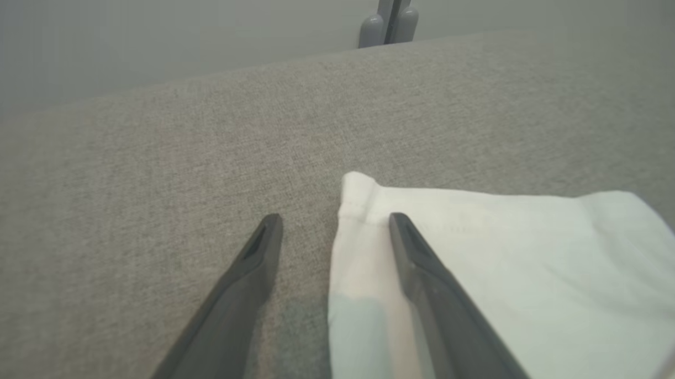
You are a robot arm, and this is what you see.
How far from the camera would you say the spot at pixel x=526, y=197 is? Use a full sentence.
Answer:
The spot at pixel x=526, y=197 sits 11.5 centimeters from the camera.
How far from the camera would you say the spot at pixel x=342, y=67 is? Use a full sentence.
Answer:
The spot at pixel x=342, y=67 sits 16.5 centimeters from the camera.
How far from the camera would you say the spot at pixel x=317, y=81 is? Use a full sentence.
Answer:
The spot at pixel x=317, y=81 sits 15.4 centimeters from the camera.
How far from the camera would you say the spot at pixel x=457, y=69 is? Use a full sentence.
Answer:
The spot at pixel x=457, y=69 sits 17.2 centimeters from the camera.
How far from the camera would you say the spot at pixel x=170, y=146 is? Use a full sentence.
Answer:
The spot at pixel x=170, y=146 sits 11.9 centimeters from the camera.
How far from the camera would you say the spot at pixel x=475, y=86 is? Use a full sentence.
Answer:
The spot at pixel x=475, y=86 sits 16.2 centimeters from the camera.
